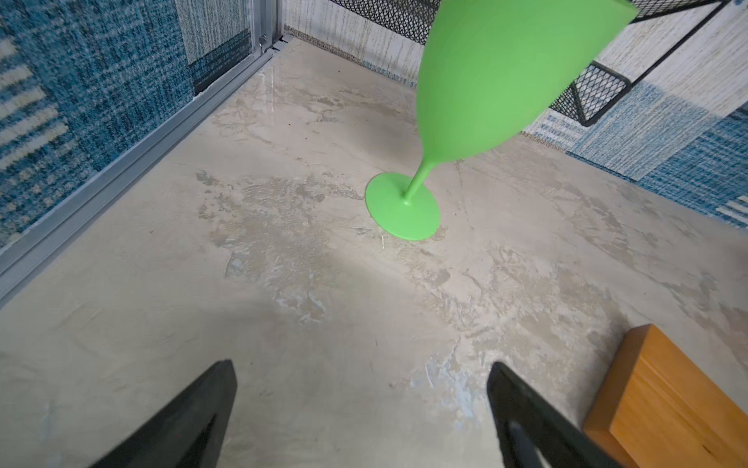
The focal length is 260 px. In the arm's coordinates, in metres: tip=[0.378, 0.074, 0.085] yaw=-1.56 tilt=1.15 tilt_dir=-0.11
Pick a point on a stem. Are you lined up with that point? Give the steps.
Stem: pixel (424, 168)
Spot straight below the gripper: (325, 404)
Gap right in the image ≈ 0.062 m
Gap up in the image ≈ 0.143 m
Image right, in the arm's axes = (cos(yaw), sin(yaw)) = (cos(-1.56), sin(-1.56)) = (0.011, -1.000)
Image up, in the arm's axes = (-sin(yaw), cos(yaw)) = (1.000, 0.011)
Move = gap right × image right + gap up × image up = 0.062 × (0.011, -1.000) + 0.143 × (1.000, 0.011) = (0.144, -0.060) m
New position = tip + move = (0.378, 0.074) + (0.144, -0.060) = (0.522, 0.014) m
Length of the move = √(0.144² + (-0.060)²) = 0.156 m
Lined up (within 0.02 m)? 0.156 ≥ 0.02, so no
